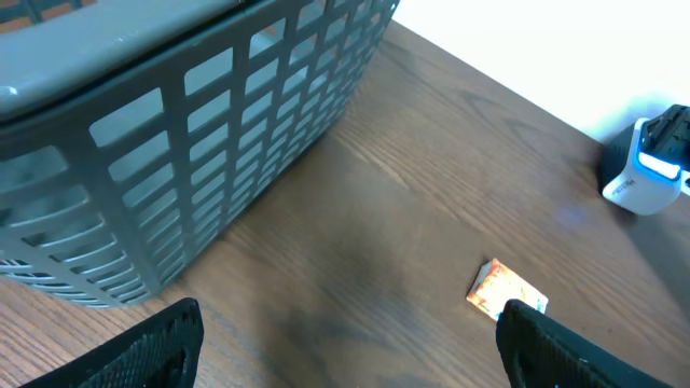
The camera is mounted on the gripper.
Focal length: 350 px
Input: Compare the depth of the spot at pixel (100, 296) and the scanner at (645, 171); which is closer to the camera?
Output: the spot at pixel (100, 296)
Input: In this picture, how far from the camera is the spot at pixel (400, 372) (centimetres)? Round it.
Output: 32 cm
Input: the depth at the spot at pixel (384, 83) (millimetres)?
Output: 531 mm
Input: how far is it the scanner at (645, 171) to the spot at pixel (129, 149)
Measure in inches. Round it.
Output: 24 in
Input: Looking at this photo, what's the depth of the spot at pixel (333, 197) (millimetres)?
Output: 400 mm
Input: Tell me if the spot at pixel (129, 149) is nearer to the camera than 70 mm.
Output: nope
